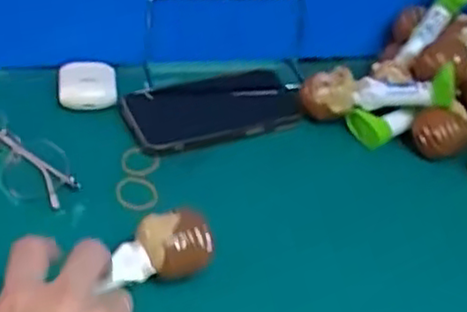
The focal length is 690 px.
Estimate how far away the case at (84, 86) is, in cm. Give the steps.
Opposite edges: (57, 86), (117, 86)
Actual span ~ 5.0 cm
Apparent span = 117 - 57 = 60 px
Depth = focal length * actual span / apparent span = 690 * 5.0 / 60 = 57.5 cm
